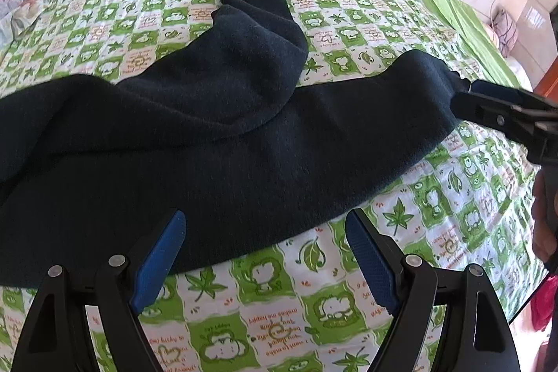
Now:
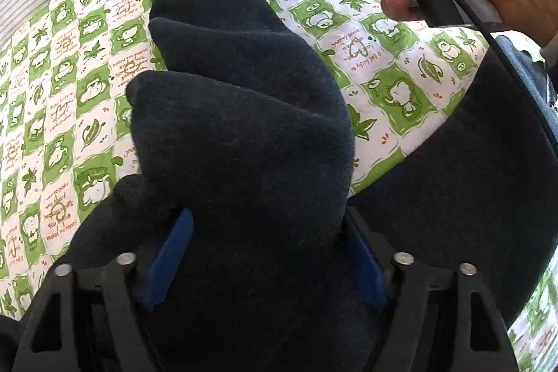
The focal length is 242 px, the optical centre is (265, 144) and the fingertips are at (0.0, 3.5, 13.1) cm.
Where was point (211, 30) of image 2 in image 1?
[256, 8]
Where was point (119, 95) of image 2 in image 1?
[193, 24]
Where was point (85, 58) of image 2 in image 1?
[172, 0]
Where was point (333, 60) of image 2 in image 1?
[311, 40]
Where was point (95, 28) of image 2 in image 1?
out of view
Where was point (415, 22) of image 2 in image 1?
[369, 36]
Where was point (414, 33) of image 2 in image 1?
[366, 40]
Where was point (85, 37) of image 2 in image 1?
out of view
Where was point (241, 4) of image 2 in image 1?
[273, 2]
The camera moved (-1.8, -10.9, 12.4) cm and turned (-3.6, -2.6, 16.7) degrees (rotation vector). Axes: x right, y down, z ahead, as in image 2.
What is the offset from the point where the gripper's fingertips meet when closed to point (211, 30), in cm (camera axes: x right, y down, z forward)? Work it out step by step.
In image 1: (256, 8)
Lens distortion: too large to triangulate
Depth: about 13.9 cm
Right of the camera: about -3.4 cm
Down from the camera: about -7.2 cm
From the fingertips = (right, down, depth) - fingertips = (-3.4, -7.2, 13.9) - (0.0, 3.5, 13.1) = (-3.4, -10.7, 0.8) cm
Is that point where the fingertips would close? no
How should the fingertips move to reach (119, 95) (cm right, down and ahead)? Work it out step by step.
In image 1: (193, 24)
Lens distortion: too large to triangulate
Depth: about 15.6 cm
Right of the camera: about -11.0 cm
Down from the camera: about -3.7 cm
From the fingertips = (right, down, depth) - fingertips = (-11.0, -3.7, 15.6) - (0.0, 3.5, 13.1) = (-11.0, -7.2, 2.5) cm
Is that point where the fingertips would close? no
